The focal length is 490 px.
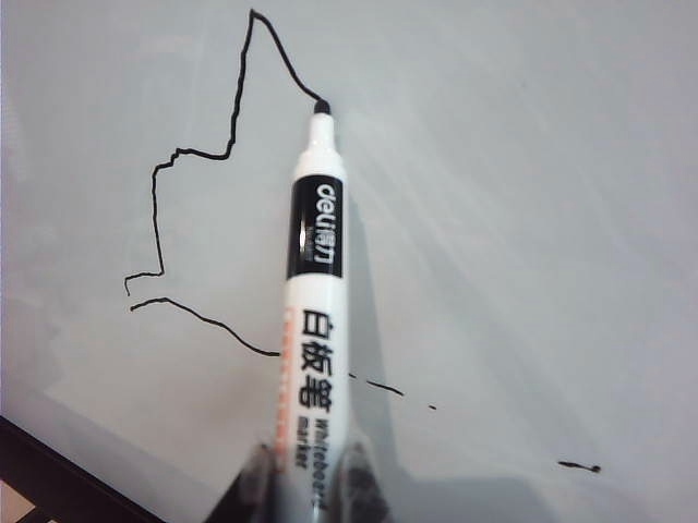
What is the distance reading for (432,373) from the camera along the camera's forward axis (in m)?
0.167

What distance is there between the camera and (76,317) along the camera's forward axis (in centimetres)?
28.8

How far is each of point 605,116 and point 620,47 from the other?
14 mm

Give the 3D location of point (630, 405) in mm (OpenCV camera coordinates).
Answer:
(75, 40, 136)

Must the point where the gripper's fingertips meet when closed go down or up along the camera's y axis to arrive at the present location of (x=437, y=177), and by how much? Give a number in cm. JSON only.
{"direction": "up", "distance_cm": 6.0}

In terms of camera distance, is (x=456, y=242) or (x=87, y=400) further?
(x=87, y=400)

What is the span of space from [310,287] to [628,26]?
85 mm

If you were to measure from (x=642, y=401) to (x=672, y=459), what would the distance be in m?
0.020

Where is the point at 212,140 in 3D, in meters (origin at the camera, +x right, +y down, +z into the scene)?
(-0.050, -0.042, 0.175)

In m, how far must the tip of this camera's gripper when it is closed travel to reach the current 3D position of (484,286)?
0.073

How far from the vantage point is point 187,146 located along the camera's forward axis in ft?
0.600

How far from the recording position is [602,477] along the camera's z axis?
0.150 m

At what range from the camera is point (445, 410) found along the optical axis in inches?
6.73

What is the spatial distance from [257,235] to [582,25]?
12.1 centimetres

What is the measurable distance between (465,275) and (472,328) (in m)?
0.018

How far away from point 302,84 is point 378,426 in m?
0.127

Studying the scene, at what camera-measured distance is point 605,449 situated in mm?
146

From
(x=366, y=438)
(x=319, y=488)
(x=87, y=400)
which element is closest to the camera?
(x=319, y=488)

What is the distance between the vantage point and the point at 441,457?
18.2cm

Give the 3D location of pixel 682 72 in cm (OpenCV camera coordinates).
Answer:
(6.6, -3.8, 10.0)

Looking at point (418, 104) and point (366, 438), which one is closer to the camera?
point (418, 104)

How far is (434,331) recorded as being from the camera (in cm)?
15.9

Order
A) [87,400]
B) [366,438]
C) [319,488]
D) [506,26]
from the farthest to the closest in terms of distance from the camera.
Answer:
[87,400], [366,438], [506,26], [319,488]

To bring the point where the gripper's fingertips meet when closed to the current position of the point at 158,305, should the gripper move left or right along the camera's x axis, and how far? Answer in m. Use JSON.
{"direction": "left", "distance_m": 0.085}

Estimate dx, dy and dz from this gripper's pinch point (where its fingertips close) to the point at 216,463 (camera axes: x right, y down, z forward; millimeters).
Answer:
(-67, 74, 176)

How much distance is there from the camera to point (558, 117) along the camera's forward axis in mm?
115

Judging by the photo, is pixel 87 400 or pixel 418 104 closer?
pixel 418 104
